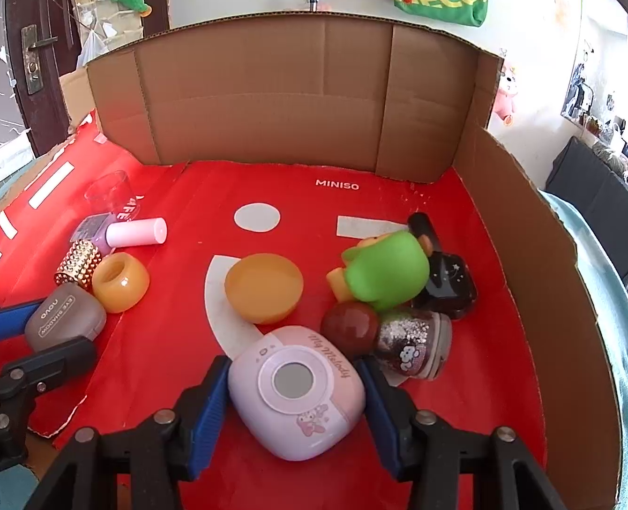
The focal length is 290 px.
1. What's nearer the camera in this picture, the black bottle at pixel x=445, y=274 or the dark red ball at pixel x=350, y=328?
The dark red ball
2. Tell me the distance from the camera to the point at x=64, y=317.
106 mm
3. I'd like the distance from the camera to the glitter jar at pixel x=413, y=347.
106 mm
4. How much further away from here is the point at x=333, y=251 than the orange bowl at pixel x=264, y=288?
48 mm
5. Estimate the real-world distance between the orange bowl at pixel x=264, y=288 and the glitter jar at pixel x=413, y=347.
71 mm
